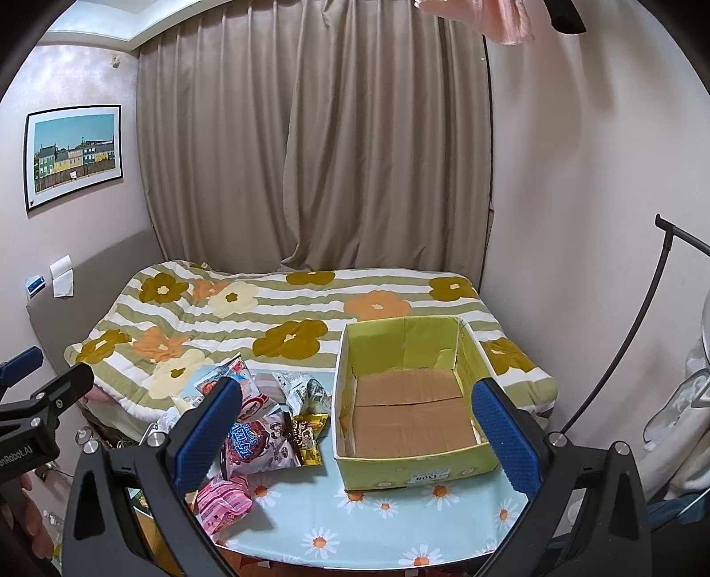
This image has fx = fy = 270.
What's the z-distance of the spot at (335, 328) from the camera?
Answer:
108.1 centimeters
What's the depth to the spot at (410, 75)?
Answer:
103.7 centimeters
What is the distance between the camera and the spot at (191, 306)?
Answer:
122.7 centimeters
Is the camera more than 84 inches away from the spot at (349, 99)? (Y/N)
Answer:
N
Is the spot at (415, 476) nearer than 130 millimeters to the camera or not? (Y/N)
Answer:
N
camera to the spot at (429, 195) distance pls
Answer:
143.2 centimeters
